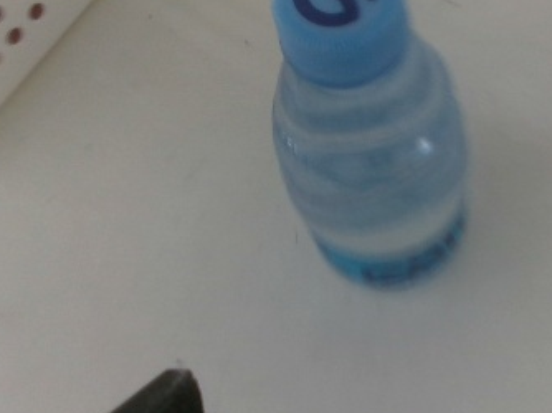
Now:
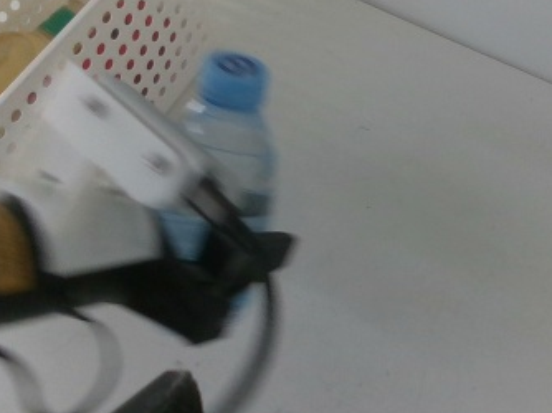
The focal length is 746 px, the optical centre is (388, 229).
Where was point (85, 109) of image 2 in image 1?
moved
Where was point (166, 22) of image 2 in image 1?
out of view
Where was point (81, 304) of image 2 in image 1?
moved
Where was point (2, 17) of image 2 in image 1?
out of view
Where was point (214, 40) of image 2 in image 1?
out of view
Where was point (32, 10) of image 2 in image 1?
out of view
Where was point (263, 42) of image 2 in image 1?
out of view
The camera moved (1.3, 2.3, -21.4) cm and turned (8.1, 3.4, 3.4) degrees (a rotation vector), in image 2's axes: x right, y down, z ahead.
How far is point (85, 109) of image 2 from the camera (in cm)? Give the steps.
In image 1: it moved, so can't triangulate
Depth: about 29.6 cm
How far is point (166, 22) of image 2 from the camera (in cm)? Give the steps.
In image 1: out of view, so can't triangulate
Depth: about 56.4 cm
